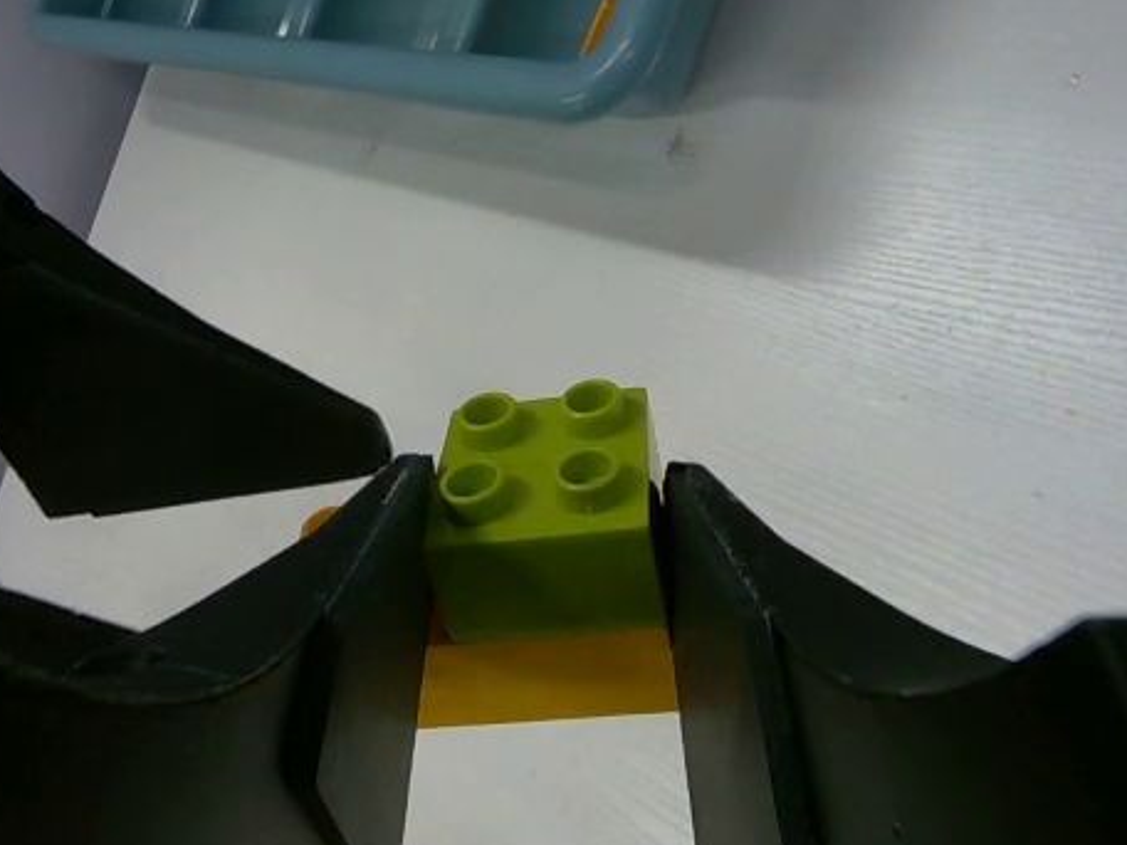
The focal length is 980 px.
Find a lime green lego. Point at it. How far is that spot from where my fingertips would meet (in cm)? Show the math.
Where the fingertips would meet: at (547, 481), depth ≈ 14.9 cm
Lime green lego: at (537, 544), depth ≈ 12.8 cm
Forward = object depth − fingertip depth = 12.8 − 14.9 = -2.1 cm
Right of the fingertips ≈ -0.1 cm
Down from the fingertips ≈ 0.6 cm
Total distance = √(forward² + right² + down²) = √((-2.1)² + (-0.1)² + 0.6²) = 2.2 cm
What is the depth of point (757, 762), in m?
0.076
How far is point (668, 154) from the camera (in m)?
0.389
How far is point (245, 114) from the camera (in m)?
0.598
